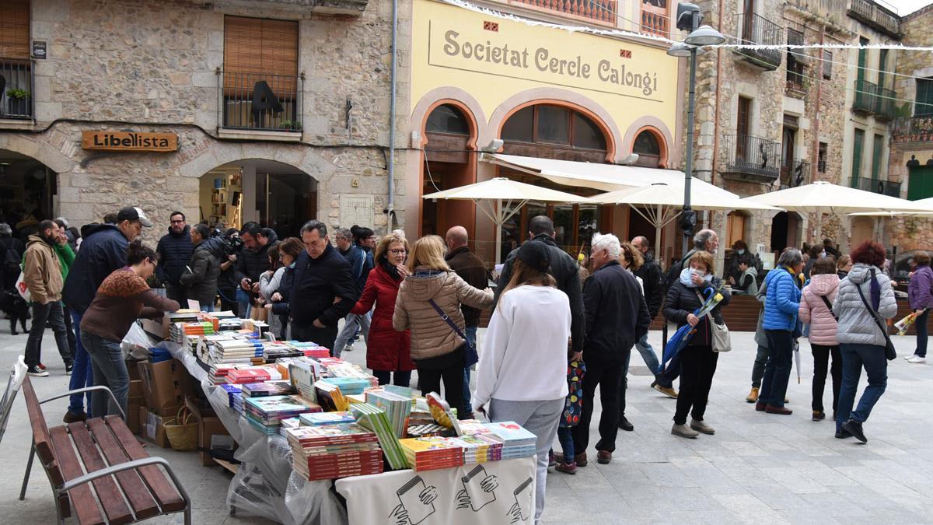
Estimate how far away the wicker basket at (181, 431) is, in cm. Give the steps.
Edges: (184, 405), (184, 451)
Physical size ≈ 33.7 cm
Apparent size = 451 - 405 = 46 px
Focal length ≈ 720 px
Depth = focal length × physical size / apparent size = 720 × 33.7 / 46 = 527.5 cm
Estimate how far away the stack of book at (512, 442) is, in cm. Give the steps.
Edges: (485, 435), (535, 435)
Physical size ≈ 23.9 cm
Apparent size = 535 - 485 = 50 px
Depth = focal length × physical size / apparent size = 720 × 23.9 / 50 = 344.2 cm
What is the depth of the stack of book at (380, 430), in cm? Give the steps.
Edges: (359, 402), (407, 468)
Physical size ≈ 36.5 cm
Apparent size = √((407 - 359)² + (468 - 402)²) = 82 px
Depth = focal length × physical size / apparent size = 720 × 36.5 / 82 = 320.5 cm
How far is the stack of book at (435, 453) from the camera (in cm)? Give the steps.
Edges: (405, 455), (464, 452)
Physical size ≈ 26.4 cm
Apparent size = √((464 - 405)² + (455 - 452)²) = 59 px
Depth = focal length × physical size / apparent size = 720 × 26.4 / 59 = 322.2 cm
